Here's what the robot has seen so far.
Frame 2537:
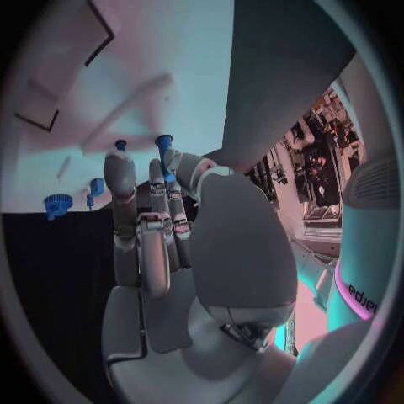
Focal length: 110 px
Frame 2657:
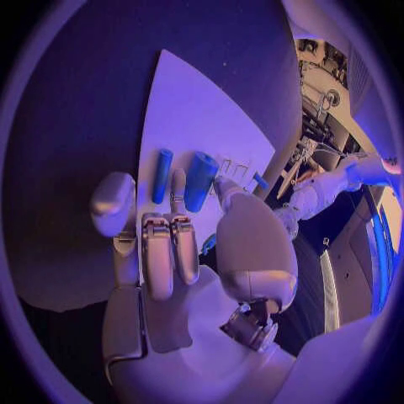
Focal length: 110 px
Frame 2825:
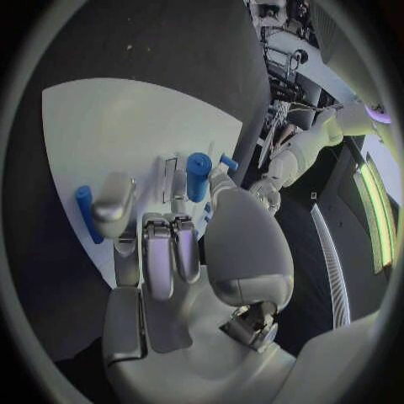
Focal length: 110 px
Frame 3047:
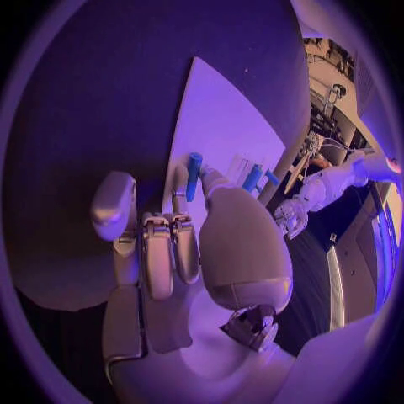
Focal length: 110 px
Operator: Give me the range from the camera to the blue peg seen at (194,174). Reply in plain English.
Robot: Its depth is about 12.0 centimeters.
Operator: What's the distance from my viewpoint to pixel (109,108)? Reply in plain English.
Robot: I'd estimate 5.4 centimeters.
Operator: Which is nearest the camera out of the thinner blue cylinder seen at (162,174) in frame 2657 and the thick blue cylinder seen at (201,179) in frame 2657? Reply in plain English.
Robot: Looks like the thinner blue cylinder.
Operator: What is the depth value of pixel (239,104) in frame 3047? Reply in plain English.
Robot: Approximately 11.6 centimeters.
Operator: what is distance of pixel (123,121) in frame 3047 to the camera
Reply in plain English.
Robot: It's 6.6 centimeters away.
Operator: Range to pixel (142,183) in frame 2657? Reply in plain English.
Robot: 11.4 centimeters, roughly.
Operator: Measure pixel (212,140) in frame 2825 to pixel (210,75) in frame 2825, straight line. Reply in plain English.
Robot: Close to 9.7 centimeters.
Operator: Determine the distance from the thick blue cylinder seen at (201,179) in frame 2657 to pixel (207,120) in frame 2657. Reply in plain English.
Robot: Roughly 5.7 centimeters in a straight line.
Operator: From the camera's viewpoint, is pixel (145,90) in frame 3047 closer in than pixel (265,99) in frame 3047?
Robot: yes
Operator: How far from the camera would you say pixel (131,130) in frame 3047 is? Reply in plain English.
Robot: Depth: 7.4 centimeters.
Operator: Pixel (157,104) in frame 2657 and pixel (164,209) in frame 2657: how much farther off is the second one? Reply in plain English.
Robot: Approximately 7.9 centimeters.
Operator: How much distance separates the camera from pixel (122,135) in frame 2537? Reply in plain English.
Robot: 9.0 centimeters.
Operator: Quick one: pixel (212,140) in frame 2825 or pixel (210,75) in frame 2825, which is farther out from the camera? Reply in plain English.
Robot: Pixel (212,140) in frame 2825 is more distant.
